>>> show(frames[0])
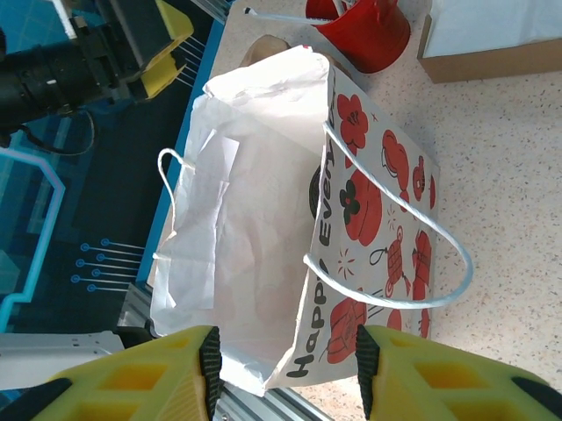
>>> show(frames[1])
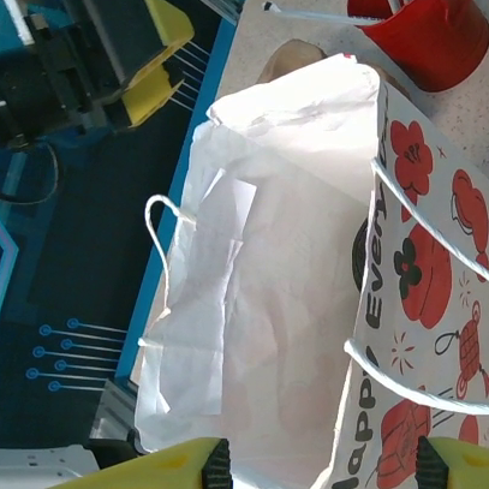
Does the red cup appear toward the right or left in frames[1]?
Right
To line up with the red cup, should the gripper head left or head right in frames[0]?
Right
